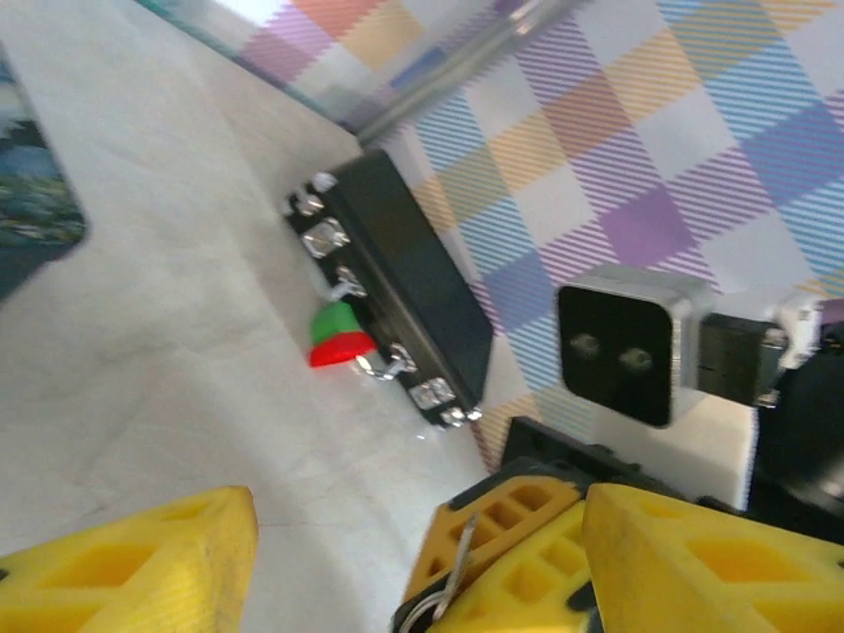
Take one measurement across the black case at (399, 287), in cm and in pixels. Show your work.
True size ~ 29.0 cm
Edge pixels: (328, 173), (478, 413)
Apparent size = sqrt((478 - 328)**2 + (413 - 173)**2) = 283 px
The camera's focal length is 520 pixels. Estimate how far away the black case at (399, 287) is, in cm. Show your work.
Depth = focal length * true size / apparent size = 520 * 29.0 / 283 = 53.3 cm
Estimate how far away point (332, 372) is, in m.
0.474
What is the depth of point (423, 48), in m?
0.720
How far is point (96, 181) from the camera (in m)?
0.341
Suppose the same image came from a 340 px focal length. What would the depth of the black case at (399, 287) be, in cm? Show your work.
Depth = focal length * true size / apparent size = 340 * 29.0 / 283 = 34.8 cm
